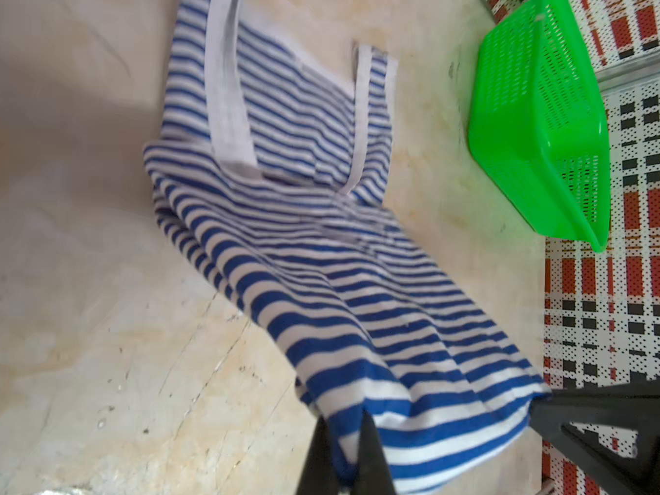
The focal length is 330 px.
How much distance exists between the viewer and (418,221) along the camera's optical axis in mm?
358

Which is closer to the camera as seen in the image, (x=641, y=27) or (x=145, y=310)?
(x=145, y=310)

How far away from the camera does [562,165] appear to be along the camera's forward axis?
644mm

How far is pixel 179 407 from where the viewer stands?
0.646 ft

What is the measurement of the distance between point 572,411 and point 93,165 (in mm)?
280

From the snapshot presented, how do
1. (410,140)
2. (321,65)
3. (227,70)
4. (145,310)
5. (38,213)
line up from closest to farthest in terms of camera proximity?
(38,213) → (145,310) → (227,70) → (321,65) → (410,140)

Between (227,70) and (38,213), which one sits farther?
(227,70)

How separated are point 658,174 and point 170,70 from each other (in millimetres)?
789

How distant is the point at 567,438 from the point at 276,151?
0.788ft

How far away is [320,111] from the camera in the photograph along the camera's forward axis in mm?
264

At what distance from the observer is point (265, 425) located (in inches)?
9.15

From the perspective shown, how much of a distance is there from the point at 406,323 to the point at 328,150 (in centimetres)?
15.3

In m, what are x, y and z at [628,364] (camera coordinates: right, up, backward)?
(0.526, -0.192, -0.558)

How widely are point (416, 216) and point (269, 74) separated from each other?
20.1 centimetres

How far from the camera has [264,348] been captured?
9.20 inches

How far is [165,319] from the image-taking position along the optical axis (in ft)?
0.634

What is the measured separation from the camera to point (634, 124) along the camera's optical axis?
0.613 metres

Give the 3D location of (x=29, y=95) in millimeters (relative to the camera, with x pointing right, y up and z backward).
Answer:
(-141, 67, -160)

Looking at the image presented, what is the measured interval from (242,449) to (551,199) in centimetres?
46.9

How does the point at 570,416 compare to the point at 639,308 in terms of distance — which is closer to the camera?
the point at 570,416

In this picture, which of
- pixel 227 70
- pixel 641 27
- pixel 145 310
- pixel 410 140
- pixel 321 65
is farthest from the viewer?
pixel 641 27

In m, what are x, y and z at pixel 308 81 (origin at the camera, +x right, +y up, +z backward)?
(-0.016, 0.122, -0.260)

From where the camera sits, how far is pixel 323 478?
0.069 metres
